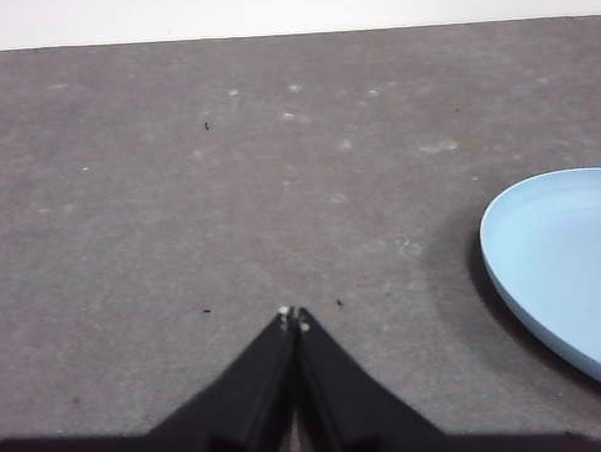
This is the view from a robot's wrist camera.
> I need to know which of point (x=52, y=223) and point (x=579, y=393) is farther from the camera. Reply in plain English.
Seen from the camera, of point (x=52, y=223) and point (x=579, y=393) the further one is point (x=52, y=223).
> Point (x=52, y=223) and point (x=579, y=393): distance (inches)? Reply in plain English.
The direct distance between point (x=52, y=223) and point (x=579, y=393) works out to 12.9 inches.
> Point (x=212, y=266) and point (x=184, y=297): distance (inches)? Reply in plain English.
Straight-line distance, point (x=212, y=266) to point (x=184, y=297): 1.2 inches.
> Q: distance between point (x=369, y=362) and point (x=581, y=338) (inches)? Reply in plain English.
The estimated distance from point (x=581, y=338) to point (x=369, y=362) is 4.2 inches.
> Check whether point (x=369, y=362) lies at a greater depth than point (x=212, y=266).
no
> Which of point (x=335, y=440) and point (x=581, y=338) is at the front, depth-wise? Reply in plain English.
Comparing how far point (x=335, y=440) and point (x=581, y=338) are from the camera, the nearer is point (x=335, y=440).
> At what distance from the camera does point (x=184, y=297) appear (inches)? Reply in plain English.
The estimated depth of point (x=184, y=297) from the camera is 12.5 inches.
